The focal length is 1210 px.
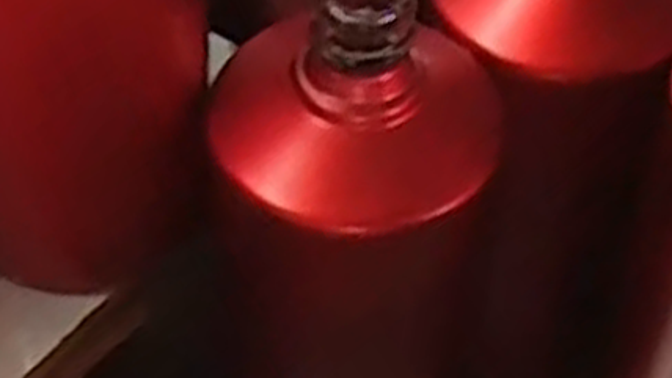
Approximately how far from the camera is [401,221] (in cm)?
31.6

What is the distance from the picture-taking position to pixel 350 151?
1.027 ft

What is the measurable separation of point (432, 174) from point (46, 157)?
102 millimetres

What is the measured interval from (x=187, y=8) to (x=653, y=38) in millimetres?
130

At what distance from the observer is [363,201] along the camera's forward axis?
12.33 inches

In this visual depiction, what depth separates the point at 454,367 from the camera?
0.443 metres

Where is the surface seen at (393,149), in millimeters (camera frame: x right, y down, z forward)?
(15, -10, 315)

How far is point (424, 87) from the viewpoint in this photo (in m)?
0.320

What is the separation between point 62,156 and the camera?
320 mm

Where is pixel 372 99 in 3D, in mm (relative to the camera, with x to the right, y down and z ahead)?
(9, -23, 310)

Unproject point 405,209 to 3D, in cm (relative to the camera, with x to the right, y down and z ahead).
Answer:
(1.8, 0.5, 31.6)

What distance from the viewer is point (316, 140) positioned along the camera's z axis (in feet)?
1.026

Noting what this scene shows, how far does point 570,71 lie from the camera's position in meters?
0.355

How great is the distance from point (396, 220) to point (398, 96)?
1.27 inches

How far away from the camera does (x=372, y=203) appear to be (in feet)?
1.030
